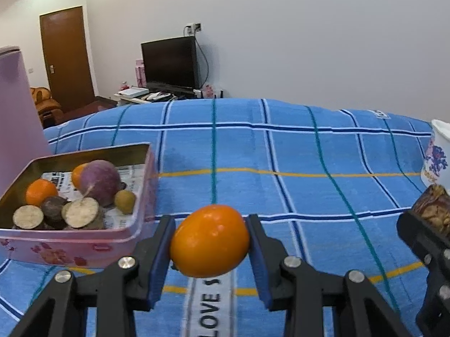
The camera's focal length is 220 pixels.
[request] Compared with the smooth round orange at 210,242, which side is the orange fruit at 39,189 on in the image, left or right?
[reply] left
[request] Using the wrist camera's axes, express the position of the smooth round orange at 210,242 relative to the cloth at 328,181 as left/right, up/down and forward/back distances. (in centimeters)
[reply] left: 15.4 cm; down: 1.3 cm; back: 16.6 cm
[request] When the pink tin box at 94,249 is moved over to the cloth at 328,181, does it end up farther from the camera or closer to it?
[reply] farther
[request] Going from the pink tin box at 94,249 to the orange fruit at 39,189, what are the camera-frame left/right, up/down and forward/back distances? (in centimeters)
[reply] left: 11.8 cm; up: 3.9 cm; forward: 5.9 cm
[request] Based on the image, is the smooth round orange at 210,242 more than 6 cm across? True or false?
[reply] false
